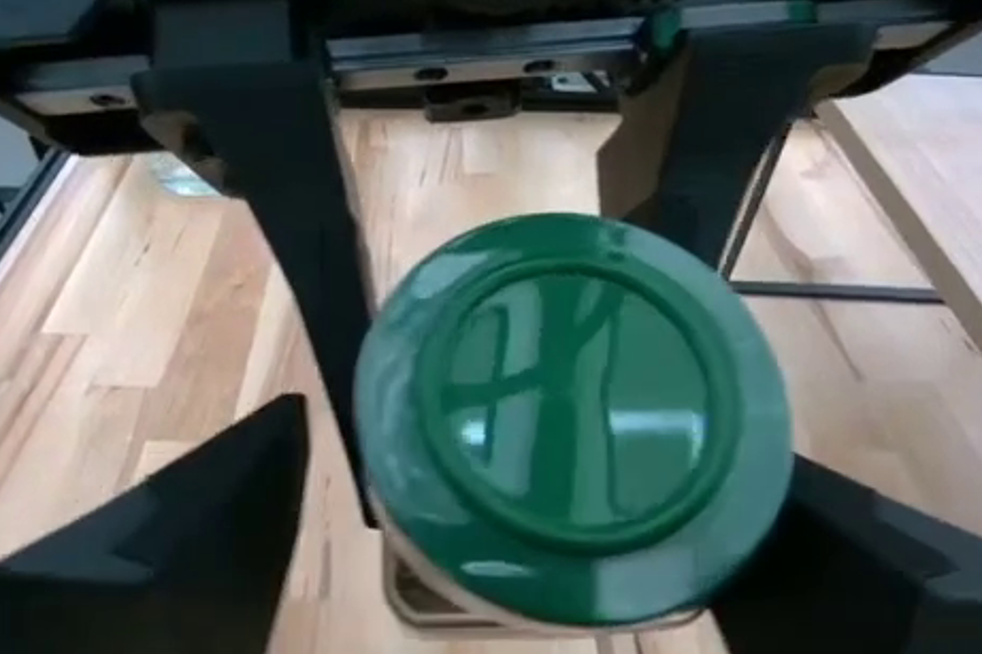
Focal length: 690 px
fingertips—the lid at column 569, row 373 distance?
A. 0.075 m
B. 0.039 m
B

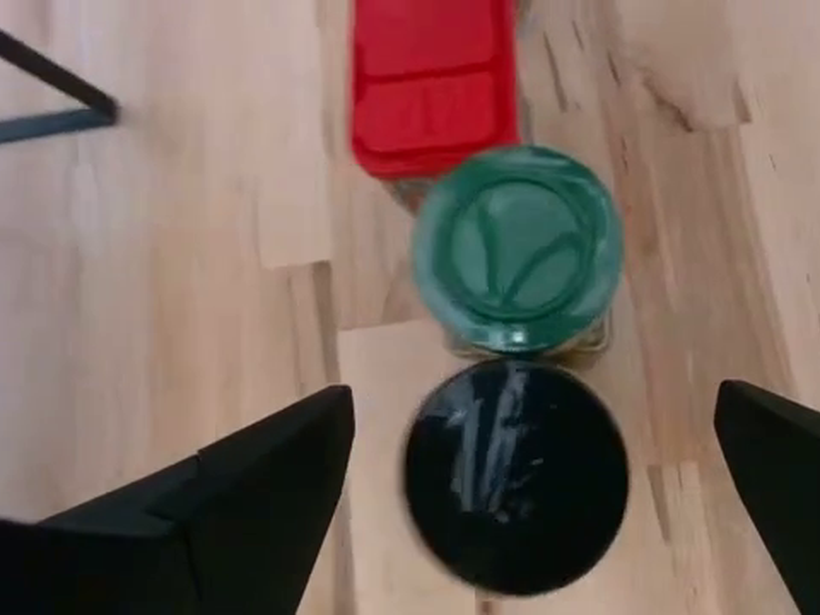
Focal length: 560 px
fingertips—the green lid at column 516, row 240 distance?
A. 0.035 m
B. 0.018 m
A

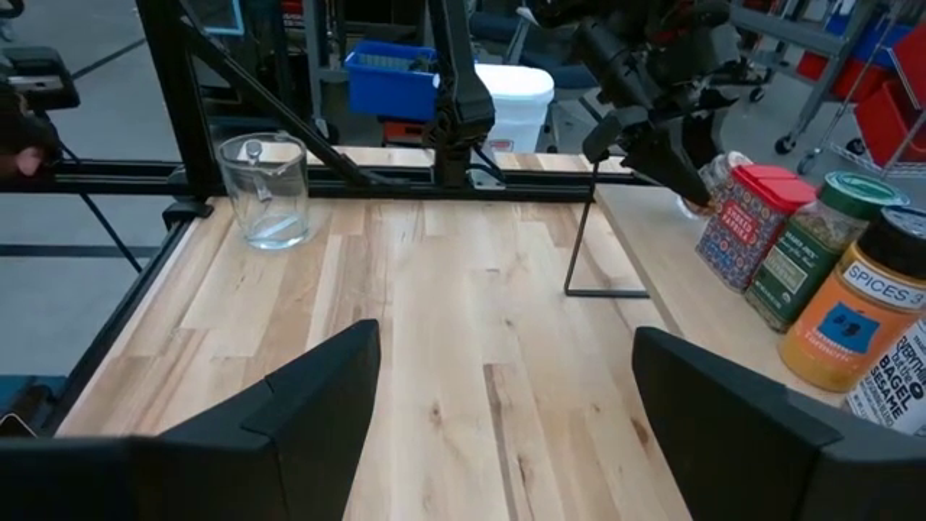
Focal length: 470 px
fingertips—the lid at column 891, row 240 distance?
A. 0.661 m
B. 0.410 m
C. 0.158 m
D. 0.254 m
D

